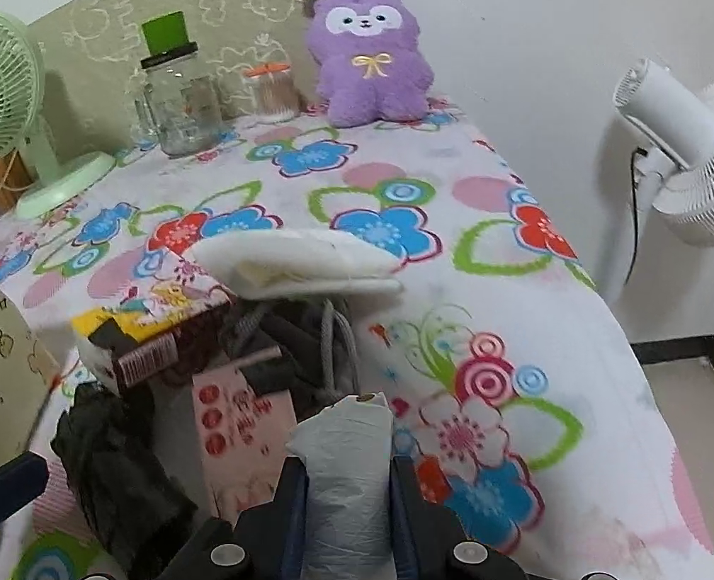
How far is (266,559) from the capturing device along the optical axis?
73mm

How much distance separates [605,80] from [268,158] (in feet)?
1.846

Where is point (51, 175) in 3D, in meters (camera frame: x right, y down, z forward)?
(-0.443, -0.190, 0.515)

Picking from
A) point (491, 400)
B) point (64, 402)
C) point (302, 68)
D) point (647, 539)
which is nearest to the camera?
point (647, 539)

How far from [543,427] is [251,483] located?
121 millimetres

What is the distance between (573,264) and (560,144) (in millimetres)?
515

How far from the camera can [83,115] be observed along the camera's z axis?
0.582 meters

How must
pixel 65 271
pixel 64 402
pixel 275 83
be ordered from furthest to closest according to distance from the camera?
pixel 275 83
pixel 65 271
pixel 64 402

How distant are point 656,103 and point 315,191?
46.8 centimetres

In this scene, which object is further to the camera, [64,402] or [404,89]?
[404,89]

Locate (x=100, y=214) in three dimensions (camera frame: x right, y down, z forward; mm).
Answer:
(-278, -93, 417)

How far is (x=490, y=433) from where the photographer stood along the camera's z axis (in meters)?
0.169

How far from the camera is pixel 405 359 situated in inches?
8.09

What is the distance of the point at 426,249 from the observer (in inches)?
10.82

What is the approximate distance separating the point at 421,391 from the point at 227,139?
1.524 ft

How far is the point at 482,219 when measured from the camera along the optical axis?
29.9cm

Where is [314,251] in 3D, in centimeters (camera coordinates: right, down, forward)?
(-2.0, -1.8, 20.6)

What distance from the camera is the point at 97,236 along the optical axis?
37.6 cm

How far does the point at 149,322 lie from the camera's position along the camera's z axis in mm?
194

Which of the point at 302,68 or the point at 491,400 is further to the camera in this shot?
the point at 302,68

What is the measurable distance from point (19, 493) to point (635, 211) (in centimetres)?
72.9

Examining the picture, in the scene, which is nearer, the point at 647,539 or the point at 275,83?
the point at 647,539

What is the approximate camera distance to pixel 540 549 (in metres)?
0.126
